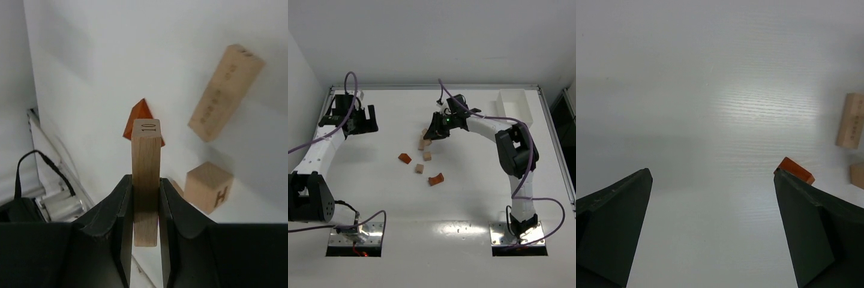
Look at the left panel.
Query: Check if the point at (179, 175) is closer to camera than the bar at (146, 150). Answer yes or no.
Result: No.
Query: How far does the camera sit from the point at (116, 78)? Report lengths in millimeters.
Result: 301
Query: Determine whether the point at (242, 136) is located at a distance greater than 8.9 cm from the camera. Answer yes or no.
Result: Yes.
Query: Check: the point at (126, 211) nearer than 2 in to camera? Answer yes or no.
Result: No.
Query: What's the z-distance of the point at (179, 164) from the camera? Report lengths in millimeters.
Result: 255
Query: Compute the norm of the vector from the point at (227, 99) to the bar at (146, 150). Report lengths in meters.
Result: 0.090
